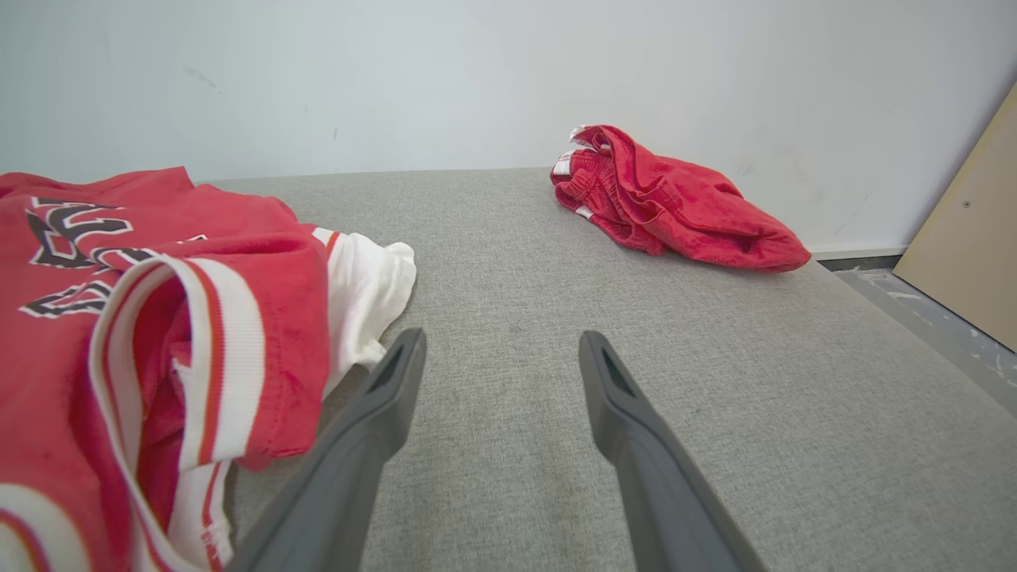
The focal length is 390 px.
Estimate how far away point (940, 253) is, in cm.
85.3
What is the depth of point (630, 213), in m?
0.269
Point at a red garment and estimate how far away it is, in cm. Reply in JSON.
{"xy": [662, 201], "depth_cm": 26.4}
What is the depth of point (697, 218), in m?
0.279
